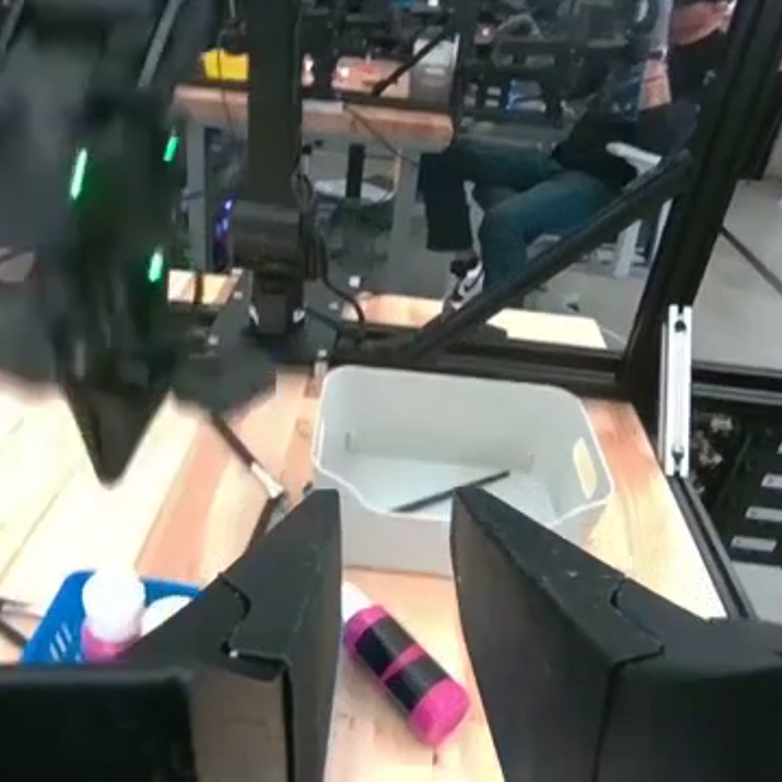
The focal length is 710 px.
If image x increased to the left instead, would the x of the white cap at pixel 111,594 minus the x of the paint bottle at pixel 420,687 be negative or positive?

positive

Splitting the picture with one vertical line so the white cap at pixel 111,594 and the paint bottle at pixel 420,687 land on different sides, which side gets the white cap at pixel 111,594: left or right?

left

